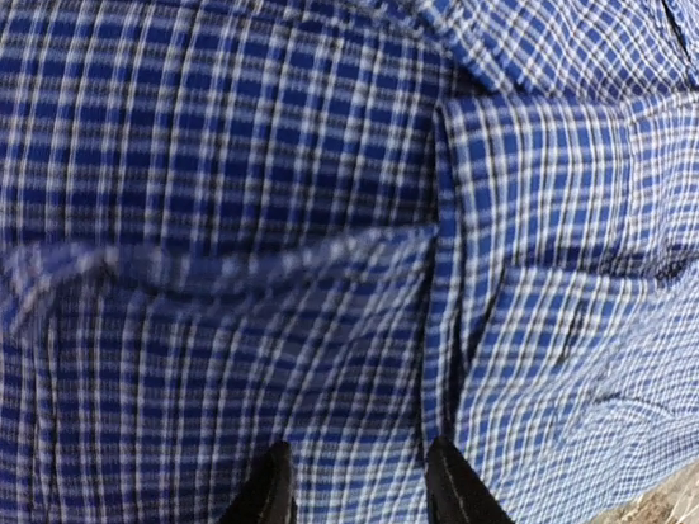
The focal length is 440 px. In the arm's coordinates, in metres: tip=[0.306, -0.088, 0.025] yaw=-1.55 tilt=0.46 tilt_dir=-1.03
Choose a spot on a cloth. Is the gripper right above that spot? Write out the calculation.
Cloth: at (353, 190)
Going straight down, the gripper lands at: (357, 450)
Offset right in the picture ~ 0.000 m
Offset up in the picture ~ 0.062 m
Picture right, in the arm's axes = (cos(yaw), sin(yaw)) = (cos(-1.55), sin(-1.55)) = (0.021, -1.000)
Picture up, in the arm's axes = (-sin(yaw), cos(yaw)) = (1.000, 0.021)
Move = offset right * picture right + offset up * picture up = 0.000 * (0.021, -1.000) + 0.062 * (1.000, 0.021) = (0.062, 0.001) m
New position = tip + move = (0.306, -0.088) + (0.062, 0.001) = (0.368, -0.087) m
Distance to move = sqrt(0.062**2 + 0.001**2) = 0.062 m
Lined up (within 0.02 m)? 0.062 >= 0.02, so no
